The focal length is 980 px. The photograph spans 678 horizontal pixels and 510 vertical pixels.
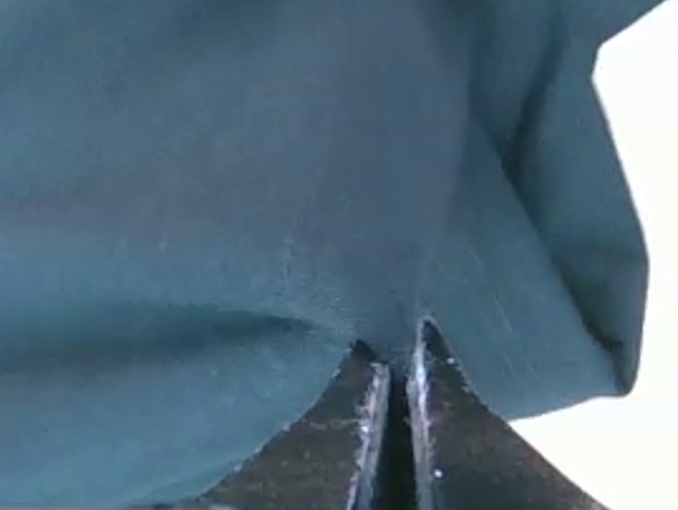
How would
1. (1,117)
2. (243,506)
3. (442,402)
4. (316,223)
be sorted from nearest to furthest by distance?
(243,506), (442,402), (316,223), (1,117)

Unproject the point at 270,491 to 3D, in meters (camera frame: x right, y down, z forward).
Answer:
(-0.006, 0.020, 0.086)

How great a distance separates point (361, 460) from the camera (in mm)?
94

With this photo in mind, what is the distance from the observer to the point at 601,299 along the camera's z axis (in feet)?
0.893

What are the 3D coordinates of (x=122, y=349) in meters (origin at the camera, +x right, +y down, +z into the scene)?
(-0.061, 0.027, 0.284)

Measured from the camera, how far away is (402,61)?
0.834 ft

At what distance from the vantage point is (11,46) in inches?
11.01

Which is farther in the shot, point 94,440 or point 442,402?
point 94,440

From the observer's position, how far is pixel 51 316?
0.935 feet

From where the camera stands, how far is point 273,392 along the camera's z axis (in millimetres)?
276

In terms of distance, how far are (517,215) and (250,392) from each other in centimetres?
8.9

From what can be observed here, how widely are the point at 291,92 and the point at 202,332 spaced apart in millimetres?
71

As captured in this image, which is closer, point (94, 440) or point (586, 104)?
point (586, 104)

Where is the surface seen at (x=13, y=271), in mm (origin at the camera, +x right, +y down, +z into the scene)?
(-92, 4, 283)

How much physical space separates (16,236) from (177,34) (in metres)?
0.074

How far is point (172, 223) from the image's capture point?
0.876ft

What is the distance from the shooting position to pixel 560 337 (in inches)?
10.65

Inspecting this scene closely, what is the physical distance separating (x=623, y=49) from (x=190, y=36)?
0.121 meters

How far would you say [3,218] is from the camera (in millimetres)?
284

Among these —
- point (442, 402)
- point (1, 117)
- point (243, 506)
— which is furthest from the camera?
point (1, 117)

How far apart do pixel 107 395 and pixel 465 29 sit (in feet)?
0.477

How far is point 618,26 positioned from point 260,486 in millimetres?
209

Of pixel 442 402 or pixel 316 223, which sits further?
pixel 316 223
